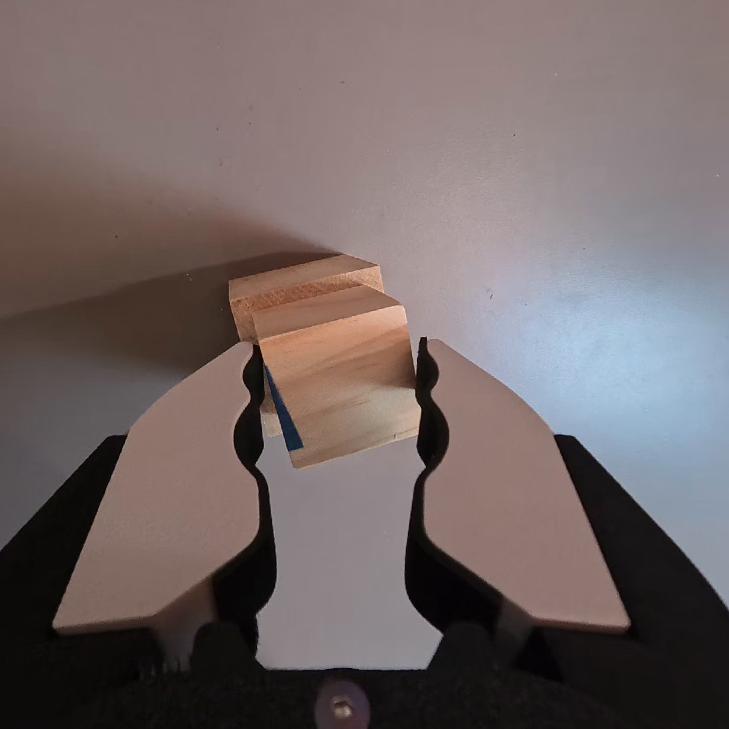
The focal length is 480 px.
Taking the spot at pixel (488, 48) as the reference, how far behind it is the spot at pixel (711, 510) in depth in cm? Reply in plain English. by 11.9 centimeters
Taking the spot at pixel (148, 564) as the reference, how far behind it is the spot at pixel (180, 377) in depth in cm? Reply in plain English. by 13.6 centimeters
Taking the spot at pixel (448, 350) as the reference, how far behind it is the spot at pixel (622, 429) in depth in cm? Reply in plain English. by 15.4 centimeters
How far apart are the spot at pixel (488, 48) and the spot at pixel (180, 377) in real space, point to point in cm? Reply in plain English. I'd say 18.4 centimeters.
Depth estimate for the spot at pixel (259, 499), please. (in cm) Reply in plain English. The spot at pixel (259, 499) sits about 7.7 centimeters away.
Distance, the spot at pixel (448, 350) to the spot at pixel (711, 510) in cm? Reply in plain English. 29.7 centimeters or so.
How far is the spot at pixel (148, 564) away from the spot at pixel (622, 429) in cm? Reply in plain English. I'd say 27.3 centimeters.
